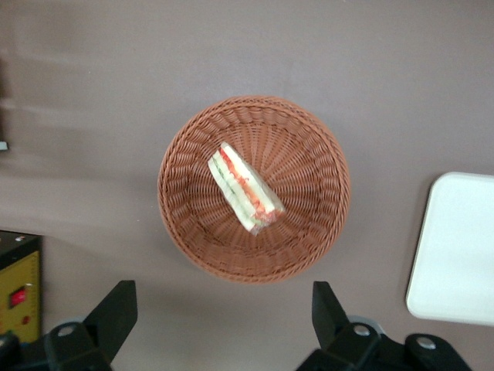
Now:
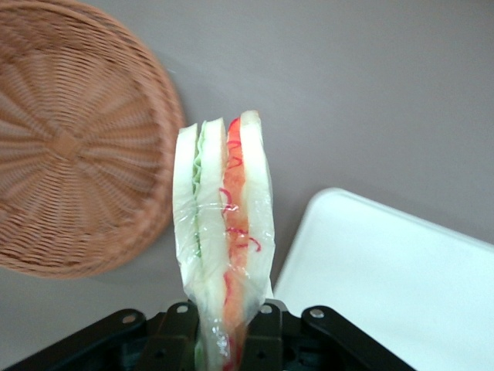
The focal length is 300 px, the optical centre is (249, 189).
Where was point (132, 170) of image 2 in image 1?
[301, 195]
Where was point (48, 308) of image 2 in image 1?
[253, 305]
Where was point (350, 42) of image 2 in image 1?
[442, 64]
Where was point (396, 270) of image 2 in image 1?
out of view
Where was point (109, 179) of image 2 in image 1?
[286, 205]
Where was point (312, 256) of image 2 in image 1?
[440, 226]
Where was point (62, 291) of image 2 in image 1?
[261, 291]
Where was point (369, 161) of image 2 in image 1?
[472, 147]
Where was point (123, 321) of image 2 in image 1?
on the gripper
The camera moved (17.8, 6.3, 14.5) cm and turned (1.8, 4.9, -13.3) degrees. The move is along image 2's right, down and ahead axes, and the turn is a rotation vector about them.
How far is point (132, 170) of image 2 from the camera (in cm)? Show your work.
Match in image 1: (301, 195)
Lens distortion: small
Without the rotation = (301, 195) rotated by (-1.8, -4.9, 13.3) degrees = (271, 213)
Parallax in x = 271 − 132 = 139 px
Pixels from centre = 271 − 249 = 22 px
Depth = (focal length × move right − pixels from centre × move ahead) / parallax = (300 × 17.8 − 22 × 14.5) / 139 = (5340 − 319) / 139 = 5021 / 139 = 36.1 cm
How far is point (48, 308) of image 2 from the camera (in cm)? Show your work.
Match in image 1: (253, 305)
Lens distortion: small
Without the rotation = (253, 305) rotated by (-1.8, -4.9, 13.3) degrees = (199, 311)
Parallax in x = 199 − 48 = 151 px
Pixels from centre = 199 − 249 = -50 px
Depth = (focal length × move right − pixels from centre × move ahead) / parallax = (300 × 17.8 − (-50) × 14.5) / 151 = (5340 − (-725)) / 151 = 6065 / 151 = 40.2 cm
